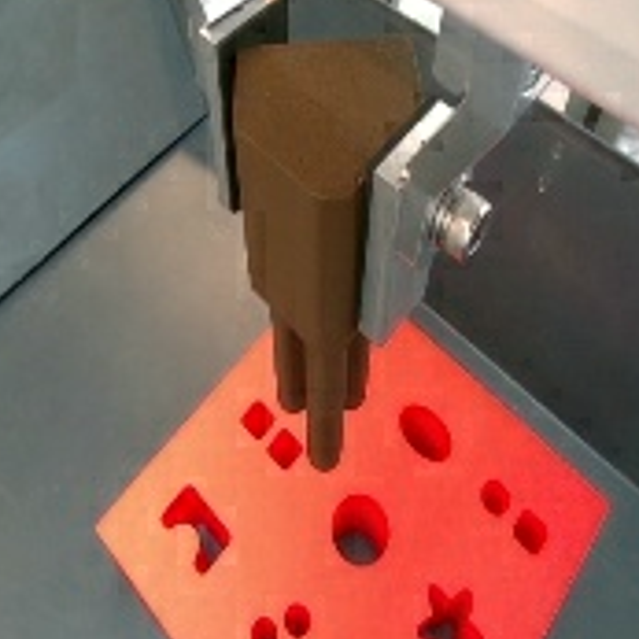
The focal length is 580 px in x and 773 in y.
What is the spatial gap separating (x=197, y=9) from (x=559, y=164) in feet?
0.944

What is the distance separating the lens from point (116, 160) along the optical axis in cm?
53.7

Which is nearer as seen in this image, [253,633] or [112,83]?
[253,633]

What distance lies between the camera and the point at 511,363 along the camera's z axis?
0.455m

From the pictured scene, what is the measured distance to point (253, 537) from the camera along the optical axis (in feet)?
1.140

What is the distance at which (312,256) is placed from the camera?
121 millimetres

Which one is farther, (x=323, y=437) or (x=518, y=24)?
(x=323, y=437)

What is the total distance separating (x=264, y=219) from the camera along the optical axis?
128mm

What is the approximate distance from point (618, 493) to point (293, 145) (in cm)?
39.7

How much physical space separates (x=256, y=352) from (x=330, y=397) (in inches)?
9.90

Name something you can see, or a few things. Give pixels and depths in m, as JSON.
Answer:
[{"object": "prongs", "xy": [315, 404], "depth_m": 0.165}, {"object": "dark grey floor", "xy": [31, 293], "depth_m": 0.487}]

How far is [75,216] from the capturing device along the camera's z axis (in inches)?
20.31

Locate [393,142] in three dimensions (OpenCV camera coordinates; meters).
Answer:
(0.014, -0.026, 0.115)

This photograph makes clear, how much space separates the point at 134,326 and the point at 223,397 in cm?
12.7

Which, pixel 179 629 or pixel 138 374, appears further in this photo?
pixel 138 374

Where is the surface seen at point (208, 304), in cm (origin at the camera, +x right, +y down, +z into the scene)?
(-9.5, -0.9, 48.7)

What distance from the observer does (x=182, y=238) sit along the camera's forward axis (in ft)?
1.705

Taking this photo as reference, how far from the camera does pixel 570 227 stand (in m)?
0.371
